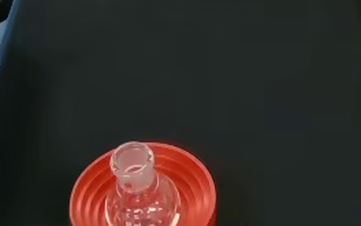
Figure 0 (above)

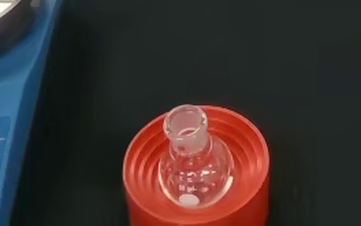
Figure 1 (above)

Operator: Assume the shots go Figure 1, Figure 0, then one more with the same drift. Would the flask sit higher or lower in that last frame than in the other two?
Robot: Lower
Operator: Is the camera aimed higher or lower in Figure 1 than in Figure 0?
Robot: Lower
